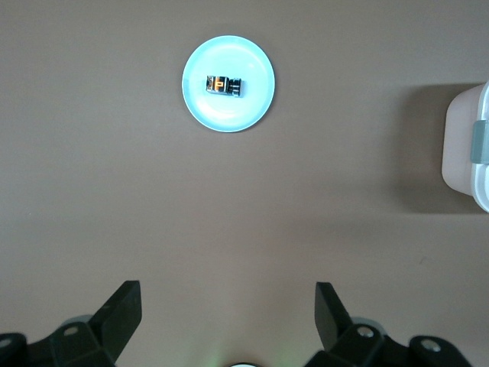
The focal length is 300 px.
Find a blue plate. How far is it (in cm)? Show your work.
Position in the image: (231, 56)
Endpoints: (228, 36), (228, 131)
Span in the image = 131 - 36 = 95 px
Real span ~ 18.4 cm
Distance from the camera = focal length * real span / span in the image = 300 * 18.4 / 95 = 58.1 cm
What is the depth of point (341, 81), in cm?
58.4
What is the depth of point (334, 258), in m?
0.64
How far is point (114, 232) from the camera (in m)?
0.67
